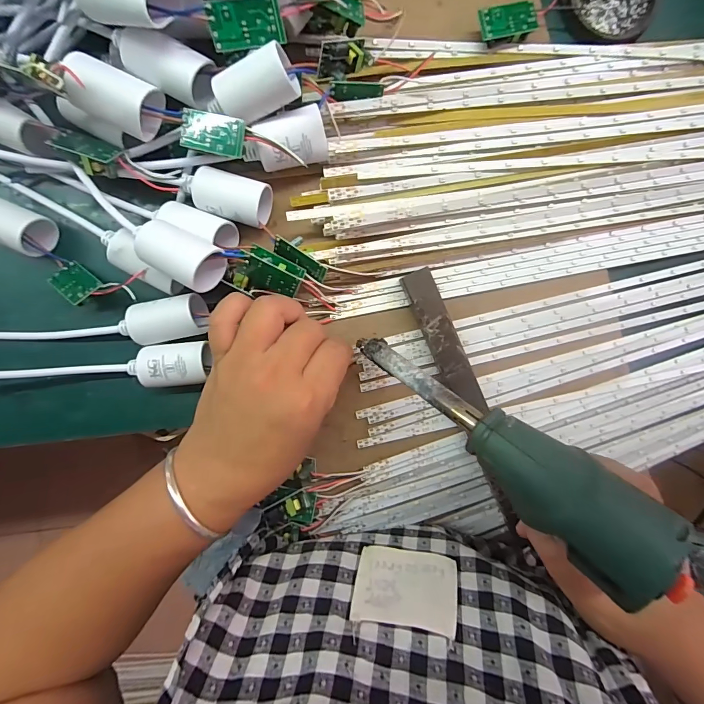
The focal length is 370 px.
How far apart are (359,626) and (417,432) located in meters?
0.123

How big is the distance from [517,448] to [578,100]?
10.02 inches

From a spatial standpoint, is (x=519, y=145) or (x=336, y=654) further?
(x=519, y=145)

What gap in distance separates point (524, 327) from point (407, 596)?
0.636 feet

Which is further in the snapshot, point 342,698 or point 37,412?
point 37,412

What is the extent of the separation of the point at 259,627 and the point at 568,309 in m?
0.287

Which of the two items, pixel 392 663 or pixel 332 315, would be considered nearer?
pixel 392 663

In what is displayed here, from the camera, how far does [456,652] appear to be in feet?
0.625

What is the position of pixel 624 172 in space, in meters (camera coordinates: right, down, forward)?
(0.192, -0.126, 0.246)

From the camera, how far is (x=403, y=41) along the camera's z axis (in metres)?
0.246

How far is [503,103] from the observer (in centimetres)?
24.7

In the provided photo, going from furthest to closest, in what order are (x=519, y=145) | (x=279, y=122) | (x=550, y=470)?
(x=519, y=145) > (x=279, y=122) > (x=550, y=470)

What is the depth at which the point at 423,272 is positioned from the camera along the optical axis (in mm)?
244

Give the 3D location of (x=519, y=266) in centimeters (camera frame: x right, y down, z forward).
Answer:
(12.3, -6.3, 26.2)

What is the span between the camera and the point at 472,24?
0.812 feet

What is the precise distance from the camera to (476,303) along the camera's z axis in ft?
0.871

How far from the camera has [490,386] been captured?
0.272 meters

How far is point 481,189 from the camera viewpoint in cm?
24.5

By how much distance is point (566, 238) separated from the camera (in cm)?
26.0

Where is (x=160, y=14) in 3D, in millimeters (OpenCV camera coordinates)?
(-98, -175, 191)

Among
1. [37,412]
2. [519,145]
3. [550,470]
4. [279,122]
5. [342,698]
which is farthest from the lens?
[37,412]

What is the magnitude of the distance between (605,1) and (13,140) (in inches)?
15.80

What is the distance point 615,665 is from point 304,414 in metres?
0.196
